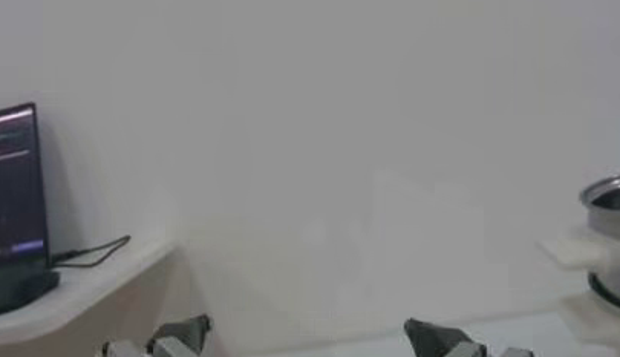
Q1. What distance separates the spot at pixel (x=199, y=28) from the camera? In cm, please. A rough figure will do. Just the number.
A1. 77

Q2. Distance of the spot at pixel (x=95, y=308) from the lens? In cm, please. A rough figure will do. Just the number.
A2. 81

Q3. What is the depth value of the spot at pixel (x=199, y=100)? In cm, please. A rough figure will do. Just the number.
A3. 77

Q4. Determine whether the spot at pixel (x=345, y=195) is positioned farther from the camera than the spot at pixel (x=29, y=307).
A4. yes

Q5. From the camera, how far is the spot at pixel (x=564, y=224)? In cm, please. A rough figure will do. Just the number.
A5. 73

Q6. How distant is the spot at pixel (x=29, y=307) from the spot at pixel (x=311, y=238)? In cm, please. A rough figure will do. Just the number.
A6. 39

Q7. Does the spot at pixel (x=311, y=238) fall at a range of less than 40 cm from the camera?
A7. no

